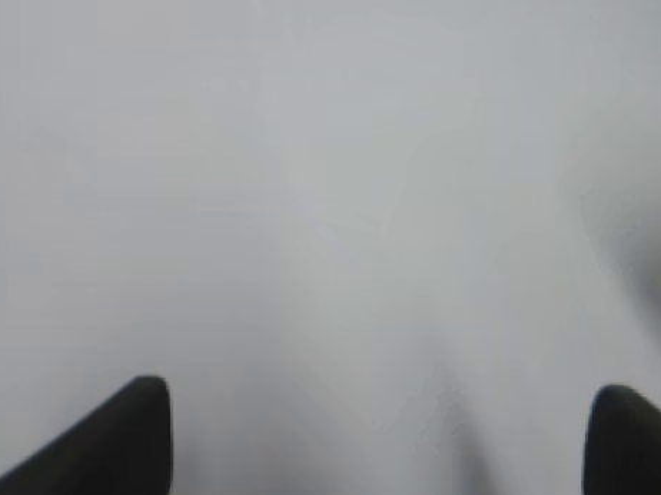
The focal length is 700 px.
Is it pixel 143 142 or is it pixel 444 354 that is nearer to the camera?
pixel 444 354

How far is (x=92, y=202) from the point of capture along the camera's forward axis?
0.875 ft

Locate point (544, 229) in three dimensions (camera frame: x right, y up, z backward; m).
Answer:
(0.075, 0.006, -0.242)

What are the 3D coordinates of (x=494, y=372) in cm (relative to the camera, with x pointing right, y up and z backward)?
(4.9, -3.7, -20.9)

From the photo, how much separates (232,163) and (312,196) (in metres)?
0.04

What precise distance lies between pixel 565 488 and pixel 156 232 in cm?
15.8

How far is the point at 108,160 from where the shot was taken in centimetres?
28.0

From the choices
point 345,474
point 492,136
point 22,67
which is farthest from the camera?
point 22,67

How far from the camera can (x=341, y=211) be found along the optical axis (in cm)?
25.4

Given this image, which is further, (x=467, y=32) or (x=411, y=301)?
(x=467, y=32)

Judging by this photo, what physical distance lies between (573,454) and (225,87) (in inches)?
7.90

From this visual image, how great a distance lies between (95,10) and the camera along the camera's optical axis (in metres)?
0.35

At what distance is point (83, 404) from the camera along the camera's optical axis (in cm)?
21.5

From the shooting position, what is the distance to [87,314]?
0.772ft

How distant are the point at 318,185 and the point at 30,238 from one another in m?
0.10

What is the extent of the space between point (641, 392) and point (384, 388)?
0.07 m

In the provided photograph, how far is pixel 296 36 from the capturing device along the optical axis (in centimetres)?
32.3

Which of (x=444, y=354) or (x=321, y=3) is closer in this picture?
(x=444, y=354)

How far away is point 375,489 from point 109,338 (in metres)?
0.10

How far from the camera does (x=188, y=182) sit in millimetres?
269

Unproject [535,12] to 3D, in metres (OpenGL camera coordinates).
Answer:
(0.096, 0.110, -0.321)

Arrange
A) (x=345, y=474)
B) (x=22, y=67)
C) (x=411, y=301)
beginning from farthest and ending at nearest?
(x=22, y=67) → (x=411, y=301) → (x=345, y=474)

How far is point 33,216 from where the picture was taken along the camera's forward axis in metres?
0.26
